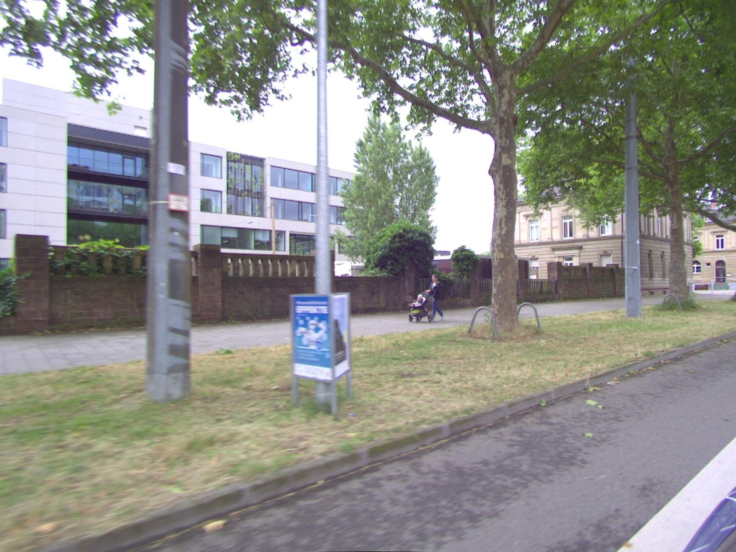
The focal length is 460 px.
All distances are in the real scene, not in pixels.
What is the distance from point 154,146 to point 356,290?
45.1ft

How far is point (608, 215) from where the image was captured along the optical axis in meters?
35.3

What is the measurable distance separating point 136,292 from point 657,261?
144 ft

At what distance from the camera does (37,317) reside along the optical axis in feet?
39.5

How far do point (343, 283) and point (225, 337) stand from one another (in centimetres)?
796

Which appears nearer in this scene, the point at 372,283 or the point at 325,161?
the point at 325,161

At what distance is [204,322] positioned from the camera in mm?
14786

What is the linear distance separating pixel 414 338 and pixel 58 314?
9616 mm

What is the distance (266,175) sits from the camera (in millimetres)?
54379

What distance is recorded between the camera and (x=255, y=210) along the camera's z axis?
5999cm

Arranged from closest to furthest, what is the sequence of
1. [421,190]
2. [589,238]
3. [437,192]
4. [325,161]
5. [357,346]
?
[325,161], [357,346], [421,190], [437,192], [589,238]

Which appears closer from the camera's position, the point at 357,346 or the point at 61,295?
the point at 357,346

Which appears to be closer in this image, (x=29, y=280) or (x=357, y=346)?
(x=357, y=346)

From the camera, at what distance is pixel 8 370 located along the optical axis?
24.1 ft

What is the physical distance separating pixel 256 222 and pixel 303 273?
37663 mm

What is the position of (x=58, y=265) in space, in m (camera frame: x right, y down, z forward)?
(-8.42, -0.29, 12.51)

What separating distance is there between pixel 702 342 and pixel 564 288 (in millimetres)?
21399

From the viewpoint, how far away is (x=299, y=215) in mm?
60398

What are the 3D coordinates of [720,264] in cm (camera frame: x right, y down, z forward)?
(5450, -168, 7007)

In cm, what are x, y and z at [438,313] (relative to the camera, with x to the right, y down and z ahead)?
(284, 147, 1833)

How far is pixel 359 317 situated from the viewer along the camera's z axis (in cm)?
1672

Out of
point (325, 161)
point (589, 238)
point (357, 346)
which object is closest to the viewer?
point (325, 161)

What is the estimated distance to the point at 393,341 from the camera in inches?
386
